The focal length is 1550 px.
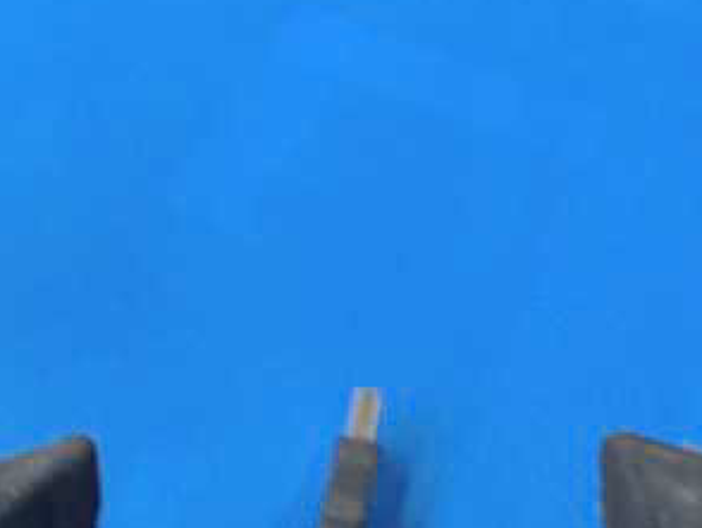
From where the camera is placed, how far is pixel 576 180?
31.9cm

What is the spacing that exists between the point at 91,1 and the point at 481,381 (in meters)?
0.129

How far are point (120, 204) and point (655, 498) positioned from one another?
7.36 inches

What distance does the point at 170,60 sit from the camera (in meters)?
0.335

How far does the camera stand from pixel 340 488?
250mm

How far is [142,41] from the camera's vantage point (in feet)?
1.111

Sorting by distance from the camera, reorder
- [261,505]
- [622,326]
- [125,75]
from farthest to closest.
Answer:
1. [125,75]
2. [622,326]
3. [261,505]

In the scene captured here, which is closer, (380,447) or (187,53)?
(380,447)

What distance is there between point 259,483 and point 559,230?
8.5 cm

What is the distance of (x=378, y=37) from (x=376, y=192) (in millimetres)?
47

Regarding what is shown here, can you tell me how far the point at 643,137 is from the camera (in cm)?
32.9

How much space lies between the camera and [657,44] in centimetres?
35.0

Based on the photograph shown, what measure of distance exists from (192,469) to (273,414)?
0.061ft

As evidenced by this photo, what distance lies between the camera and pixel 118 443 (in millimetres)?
268

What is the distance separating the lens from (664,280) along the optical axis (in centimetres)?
30.2

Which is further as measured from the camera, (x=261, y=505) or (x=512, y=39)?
(x=512, y=39)

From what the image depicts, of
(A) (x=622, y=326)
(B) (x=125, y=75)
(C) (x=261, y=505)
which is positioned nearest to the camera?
(C) (x=261, y=505)

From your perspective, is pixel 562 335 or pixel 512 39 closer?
pixel 562 335

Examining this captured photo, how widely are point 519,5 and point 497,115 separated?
37mm

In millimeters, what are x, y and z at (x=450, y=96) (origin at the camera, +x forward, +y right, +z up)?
(334, 21, 35)

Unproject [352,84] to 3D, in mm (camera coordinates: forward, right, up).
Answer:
(334, 0, 38)

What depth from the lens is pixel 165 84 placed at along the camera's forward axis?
330 millimetres

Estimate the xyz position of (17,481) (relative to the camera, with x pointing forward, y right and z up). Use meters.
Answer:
(0.136, -0.029, -0.019)
